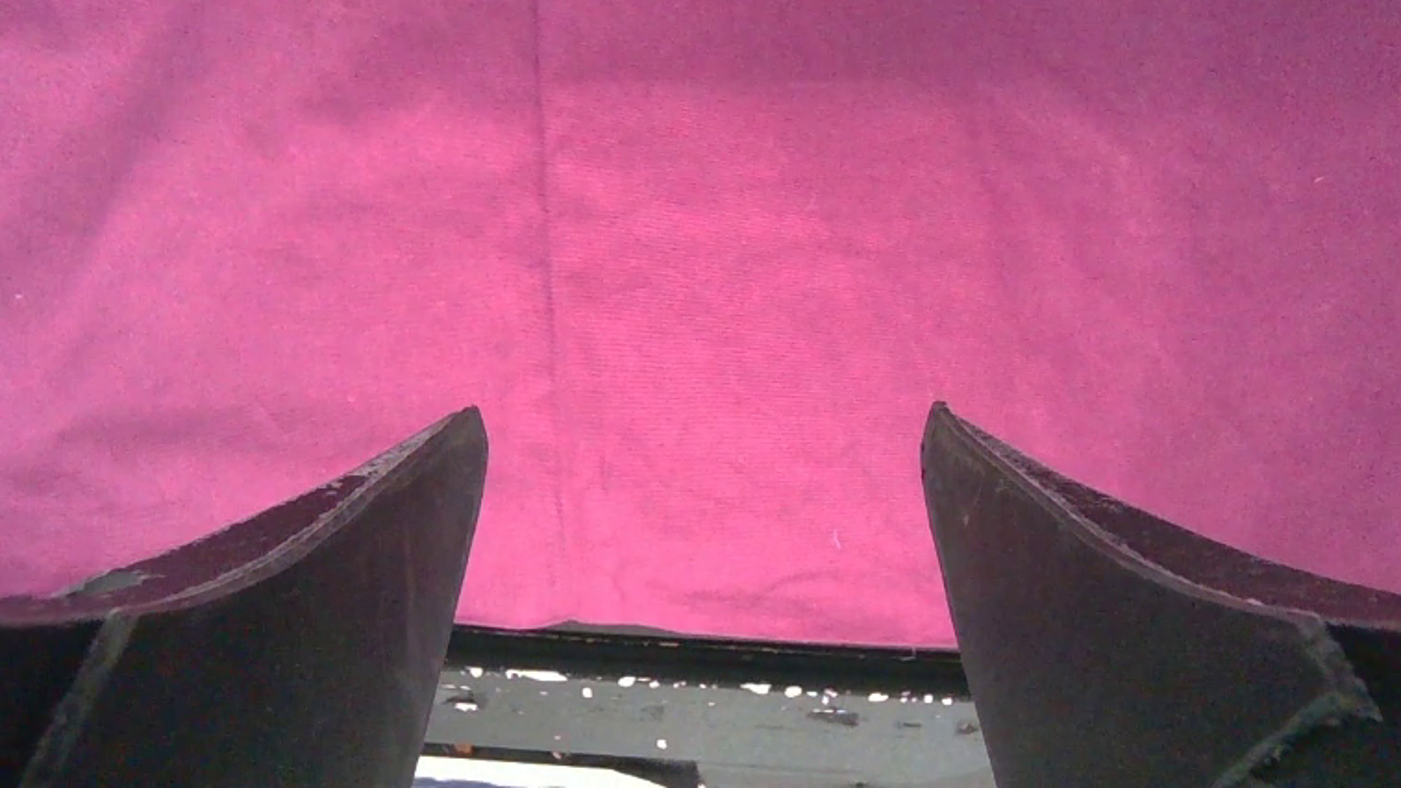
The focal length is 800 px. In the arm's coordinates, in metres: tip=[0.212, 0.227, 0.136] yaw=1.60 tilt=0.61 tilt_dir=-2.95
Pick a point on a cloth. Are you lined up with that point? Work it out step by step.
Cloth: pixel (700, 178)
Going straight down, the gripper lands at: (745, 288)
Gap right in the picture ≈ -0.015 m
Gap up in the picture ≈ 0.036 m
Picture right, in the arm's axes = (cos(yaw), sin(yaw)) = (cos(1.60), sin(1.60)) = (-0.029, 1.000)
Picture up, in the arm's axes = (-sin(yaw), cos(yaw)) = (-1.000, -0.029)
Move = gap right × picture right + gap up × picture up = -0.015 × (-0.029, 1.000) + 0.036 × (-1.000, -0.029) = (-0.036, -0.016) m
Target = tip + move = (0.212, 0.227) + (-0.036, -0.016) = (0.176, 0.211) m
Distance to move = √((-0.036)² + (-0.016)²) = 0.039 m
Lined up (within 0.02 m)? 0.039 ≥ 0.02, so no
